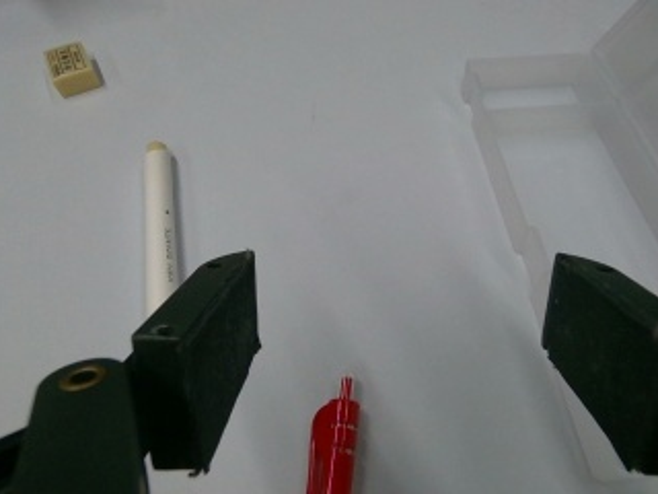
### How much jaw opening does the small tan eraser seen at <75, 77> require? Use m. No need to be exact. Leave out the unit.
0.02

### which is nearer, the small tan eraser seen at <75, 77> or the red click pen seen at <334, 422>
red click pen

